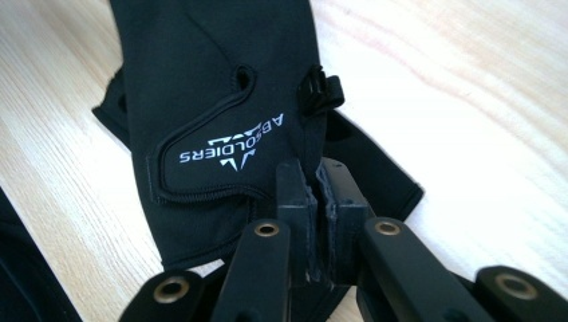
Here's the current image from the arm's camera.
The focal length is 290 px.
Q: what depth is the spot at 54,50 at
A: 0.203 meters
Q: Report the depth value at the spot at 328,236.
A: 0.077 meters
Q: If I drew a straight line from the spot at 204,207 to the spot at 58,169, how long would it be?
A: 0.132 meters
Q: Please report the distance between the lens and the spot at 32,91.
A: 0.194 meters
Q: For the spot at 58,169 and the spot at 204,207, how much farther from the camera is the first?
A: 0.073 meters
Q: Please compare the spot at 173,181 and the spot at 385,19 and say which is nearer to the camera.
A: The spot at 173,181
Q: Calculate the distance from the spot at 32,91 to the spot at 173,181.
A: 0.167 meters
